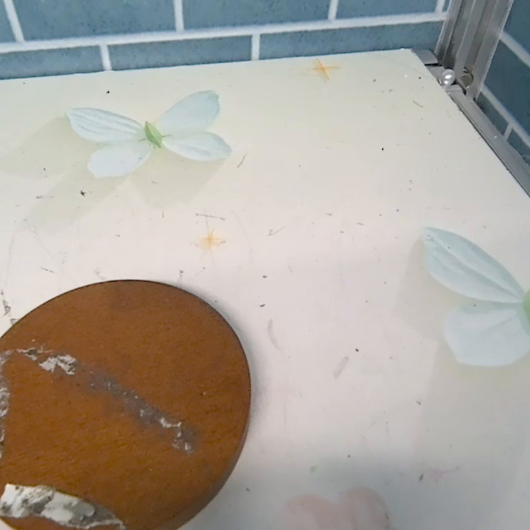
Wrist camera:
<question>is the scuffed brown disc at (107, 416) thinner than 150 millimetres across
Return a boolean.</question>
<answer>True</answer>
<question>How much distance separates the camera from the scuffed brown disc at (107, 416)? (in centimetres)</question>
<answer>18.3 centimetres</answer>
